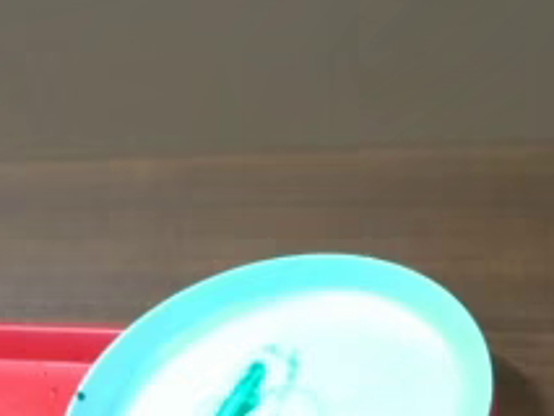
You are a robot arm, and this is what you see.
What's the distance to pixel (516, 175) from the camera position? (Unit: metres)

approx. 0.560 m

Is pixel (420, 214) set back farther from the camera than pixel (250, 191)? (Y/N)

N

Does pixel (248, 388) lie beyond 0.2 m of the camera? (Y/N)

Y

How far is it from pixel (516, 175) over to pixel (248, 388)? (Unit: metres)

approx. 0.266 m

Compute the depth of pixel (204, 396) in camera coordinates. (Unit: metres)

approx. 0.390 m

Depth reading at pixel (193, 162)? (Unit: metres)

approx. 0.693 m

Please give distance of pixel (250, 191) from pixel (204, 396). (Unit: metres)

approx. 0.251 m

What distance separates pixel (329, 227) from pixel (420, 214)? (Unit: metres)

approx. 0.059 m

